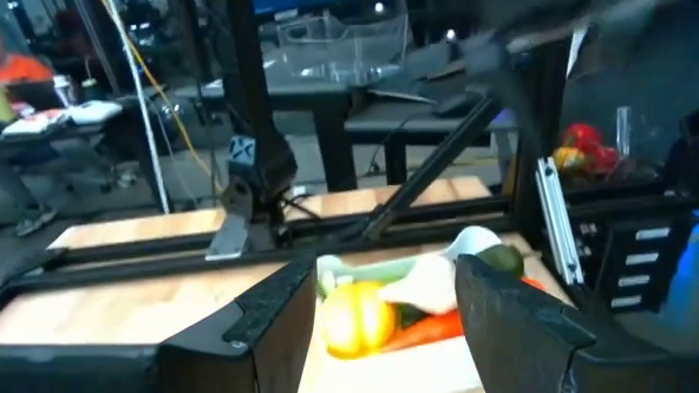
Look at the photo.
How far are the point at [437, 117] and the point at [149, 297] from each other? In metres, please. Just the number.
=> 0.58
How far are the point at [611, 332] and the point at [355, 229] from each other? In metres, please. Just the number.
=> 0.46
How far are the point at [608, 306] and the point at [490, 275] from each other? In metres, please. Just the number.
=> 0.63
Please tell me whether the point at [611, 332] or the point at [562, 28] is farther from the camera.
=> point at [562, 28]
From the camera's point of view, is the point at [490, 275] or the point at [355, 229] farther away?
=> point at [355, 229]
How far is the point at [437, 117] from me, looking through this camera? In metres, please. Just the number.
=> 0.75
